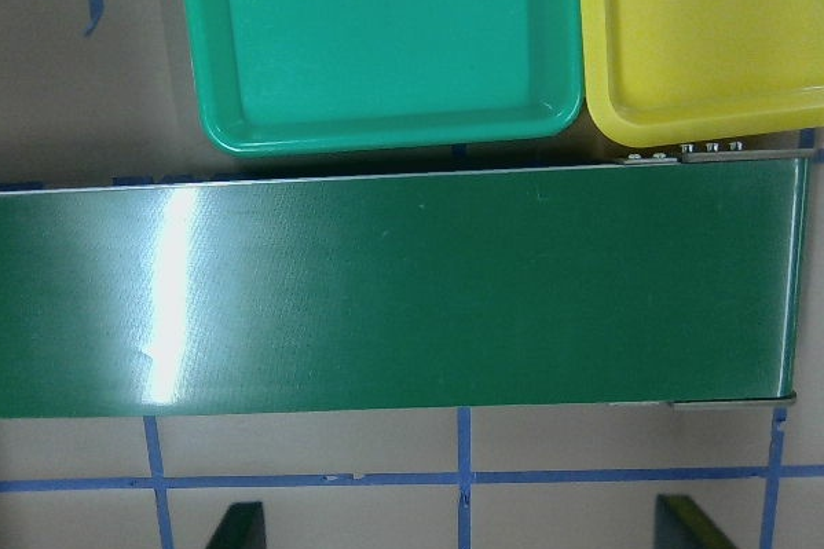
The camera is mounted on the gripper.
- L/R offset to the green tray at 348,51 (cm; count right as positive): -5.3
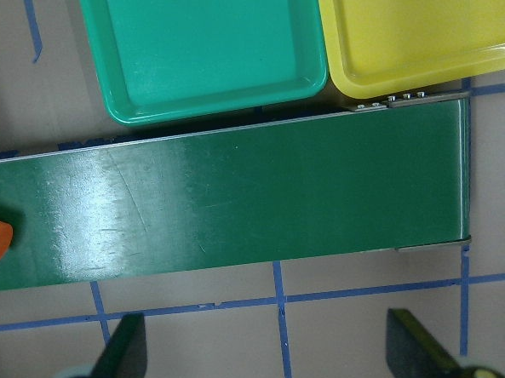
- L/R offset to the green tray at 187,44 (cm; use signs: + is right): -6.5
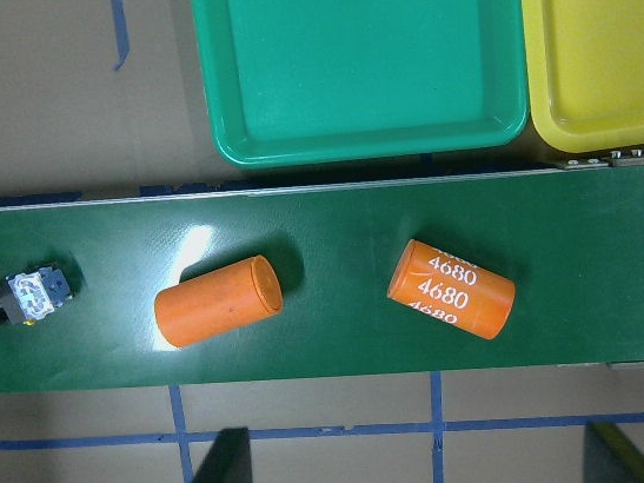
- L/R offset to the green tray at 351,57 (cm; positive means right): -3.0
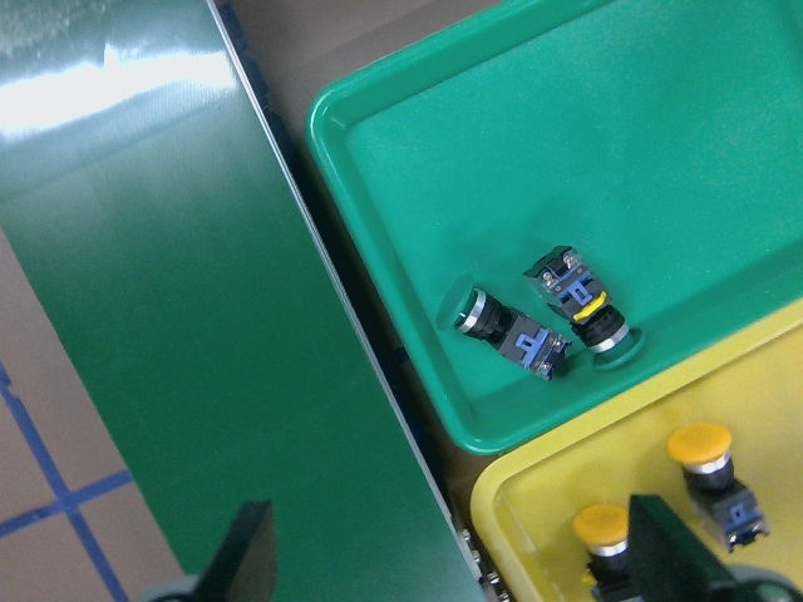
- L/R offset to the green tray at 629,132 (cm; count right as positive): +13.1
